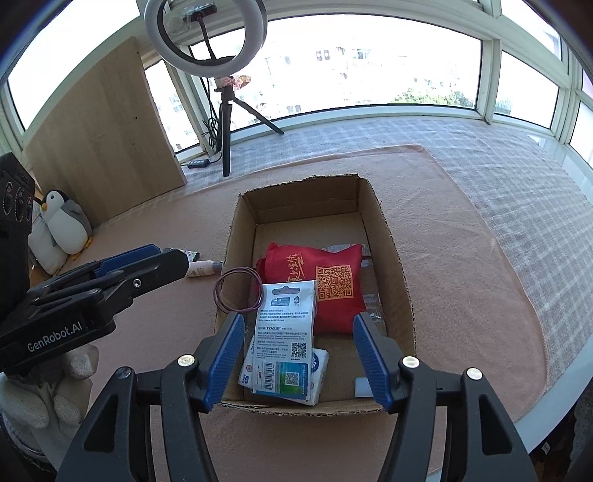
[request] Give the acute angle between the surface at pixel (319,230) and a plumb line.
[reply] 89°.
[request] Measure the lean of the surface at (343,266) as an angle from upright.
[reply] 74°.
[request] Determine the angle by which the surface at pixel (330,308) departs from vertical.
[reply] 60°.
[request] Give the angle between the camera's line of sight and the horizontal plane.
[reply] 50°.
